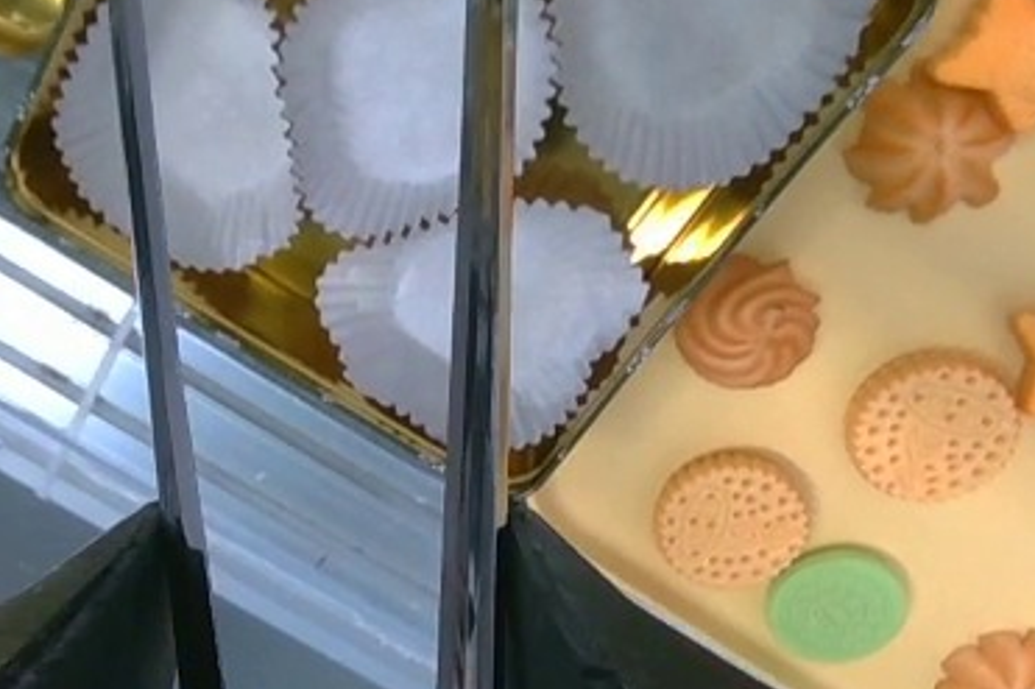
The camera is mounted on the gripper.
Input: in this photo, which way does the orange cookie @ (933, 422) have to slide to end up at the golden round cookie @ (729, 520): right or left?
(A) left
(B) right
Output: A
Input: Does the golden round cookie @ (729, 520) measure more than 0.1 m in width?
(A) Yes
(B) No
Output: B
